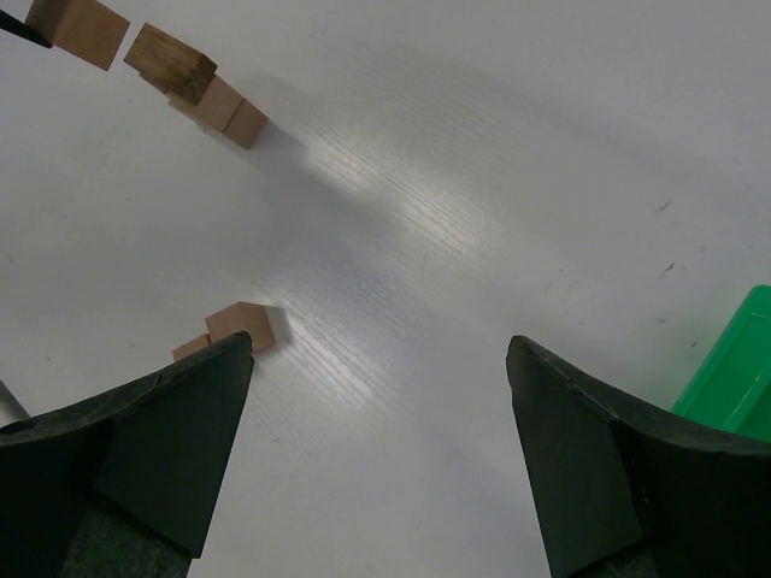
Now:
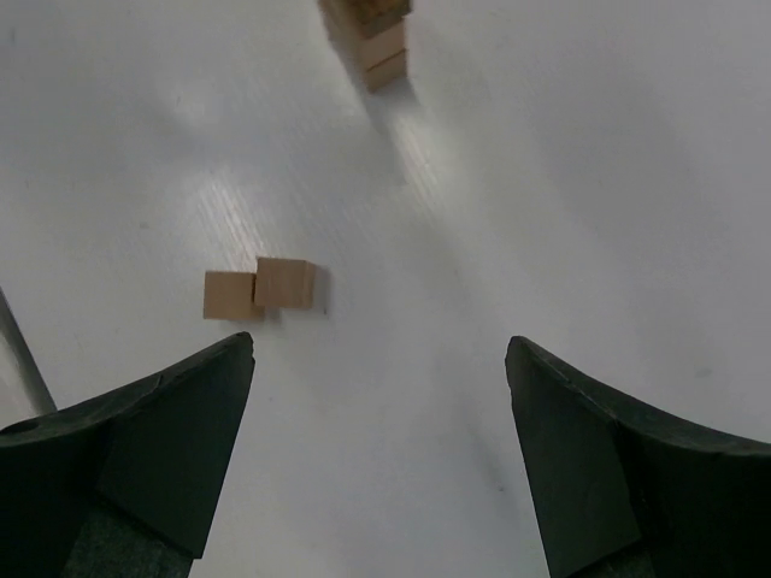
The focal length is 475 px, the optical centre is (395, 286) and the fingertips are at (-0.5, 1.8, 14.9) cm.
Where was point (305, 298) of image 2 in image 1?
[266, 335]
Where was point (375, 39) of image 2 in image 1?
[202, 101]
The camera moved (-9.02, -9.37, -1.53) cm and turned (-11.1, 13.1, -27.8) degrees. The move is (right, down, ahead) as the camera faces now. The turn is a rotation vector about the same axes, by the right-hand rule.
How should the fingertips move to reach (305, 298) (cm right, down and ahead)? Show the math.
Same point in image 1: (266, 335)
Lens distortion: small
Corrected for the turn = (266, 335) rotated by (11.1, -13.1, 27.8) degrees = (155, 145)
Disparity in y = 145 - 298 = -153 px
Pixels from centre = 145 - 286 = -141 px
Depth = (focal length * move down - pixels from centre * move ahead) / disparity = (475 * (-9.37) - (-141) * (-1.53)) / (-153) = (-4450.75 - 215.73) / (-153) = -4666.48 / (-153) = 30.5 cm
Right of the camera = (x - centre x) * depth / focal length = (305 - 395) * 30.5 / 475 = -5.8 cm
Down from the camera = (y - centre y) * depth / focal length = (298 - 286) * 30.5 / 475 = 0.8 cm
From the fingertips = (right, down, depth) - fingertips = (-5.8, 0.8, 30.5) - (-0.5, 1.8, 14.9) = (-5.3, -1.0, 15.6) cm
Would the fingertips close on that exact spot? no
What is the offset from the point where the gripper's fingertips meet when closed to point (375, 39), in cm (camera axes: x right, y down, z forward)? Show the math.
Same point in image 1: (202, 101)
Lens distortion: small
Corrected for the turn = (202, 101) rotated by (11.1, -13.1, 27.8) degrees = (197, -161)
Disparity in y = -161 - 39 = -200 px
Pixels from centre = -161 - 286 = -447 px
Depth = (focal length * move down - pixels from centre * move ahead) / disparity = (475 * (-9.37) - (-447) * (-1.53)) / (-200) = (-4450.75 - 683.91) / (-200) = -5134.66 / (-200) = 25.7 cm
Right of the camera: about -1.1 cm
Down from the camera: about -13.6 cm
From the fingertips = (right, down, depth) - fingertips = (-1.1, -13.6, 25.7) - (-0.5, 1.8, 14.9) = (-0.6, -15.4, 10.8) cm
Would the fingertips close on that exact spot? no
